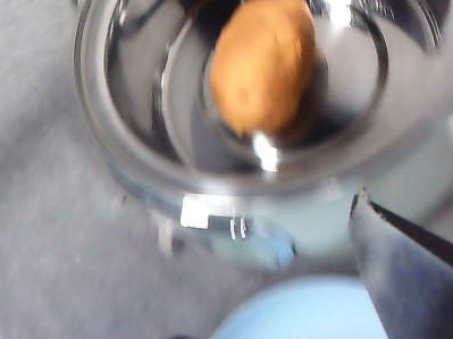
Compared with the jaws, the plate at (312, 338) is off to the right.
To line the gripper up with the open steamer at (143, 168), it needs to move 1.6 centimetres left.
To center on the potato at (261, 61), the arm must translate right.
